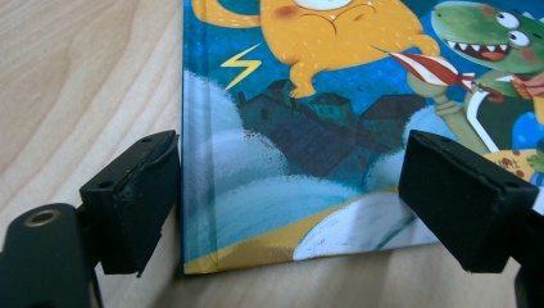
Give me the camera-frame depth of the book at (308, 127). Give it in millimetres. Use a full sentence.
The range from the camera to the book at (308, 127) is 105 mm.
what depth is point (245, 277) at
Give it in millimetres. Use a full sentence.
Point (245, 277) sits 89 mm from the camera.
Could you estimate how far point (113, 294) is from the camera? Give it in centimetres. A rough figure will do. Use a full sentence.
In this image, the depth of point (113, 294) is roughly 8 cm.
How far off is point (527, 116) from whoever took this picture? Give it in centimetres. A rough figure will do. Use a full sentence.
The range from the camera to point (527, 116) is 12 cm.
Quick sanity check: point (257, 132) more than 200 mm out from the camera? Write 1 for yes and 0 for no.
0
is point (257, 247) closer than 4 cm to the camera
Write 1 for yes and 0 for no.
0
